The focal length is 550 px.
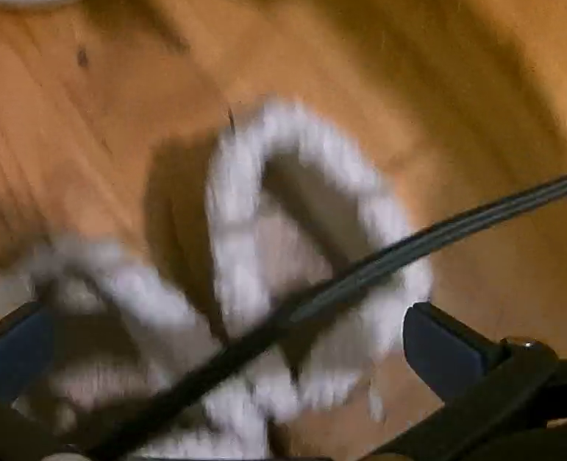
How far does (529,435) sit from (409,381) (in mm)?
231

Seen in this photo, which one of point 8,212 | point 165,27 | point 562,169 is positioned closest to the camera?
point 8,212

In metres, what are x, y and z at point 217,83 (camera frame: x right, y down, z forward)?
(-0.038, -0.085, 0.309)

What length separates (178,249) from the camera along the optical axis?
10.94 inches

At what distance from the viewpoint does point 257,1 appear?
0.334m

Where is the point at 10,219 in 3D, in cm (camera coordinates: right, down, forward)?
(-13.9, -0.4, 25.6)

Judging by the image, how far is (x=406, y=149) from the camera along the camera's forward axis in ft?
1.094

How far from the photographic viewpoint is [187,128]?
0.974ft

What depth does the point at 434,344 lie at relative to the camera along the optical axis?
0.124 meters

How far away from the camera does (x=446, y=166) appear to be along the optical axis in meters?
0.339

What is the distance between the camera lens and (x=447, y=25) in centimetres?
37.5

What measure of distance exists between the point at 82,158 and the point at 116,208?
0.034 m

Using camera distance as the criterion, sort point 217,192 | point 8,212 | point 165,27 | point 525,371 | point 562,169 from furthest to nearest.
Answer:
1. point 562,169
2. point 165,27
3. point 8,212
4. point 217,192
5. point 525,371

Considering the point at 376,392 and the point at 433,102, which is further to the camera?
the point at 433,102

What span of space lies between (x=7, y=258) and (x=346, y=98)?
21.7cm

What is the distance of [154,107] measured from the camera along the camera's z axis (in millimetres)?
295

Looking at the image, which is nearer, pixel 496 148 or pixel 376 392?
pixel 376 392

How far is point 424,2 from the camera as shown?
376mm

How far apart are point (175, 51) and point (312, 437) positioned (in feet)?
0.752

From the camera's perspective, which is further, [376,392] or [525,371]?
[376,392]

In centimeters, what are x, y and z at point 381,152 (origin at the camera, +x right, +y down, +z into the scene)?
(6.0, -4.6, 32.8)

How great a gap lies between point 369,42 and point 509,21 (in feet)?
0.469

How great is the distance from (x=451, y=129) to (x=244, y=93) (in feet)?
0.459
